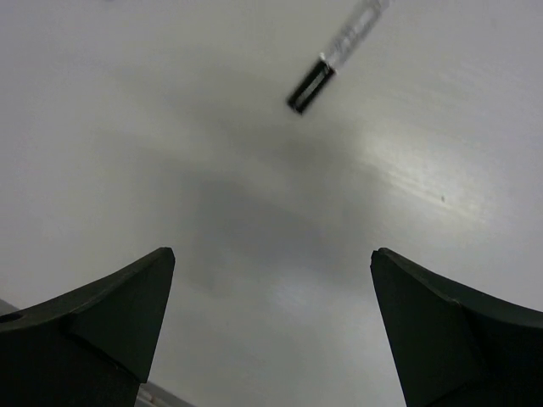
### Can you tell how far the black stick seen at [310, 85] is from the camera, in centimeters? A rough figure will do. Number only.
22

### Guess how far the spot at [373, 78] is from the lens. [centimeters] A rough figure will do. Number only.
21

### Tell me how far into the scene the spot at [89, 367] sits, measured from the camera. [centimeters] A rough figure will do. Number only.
8

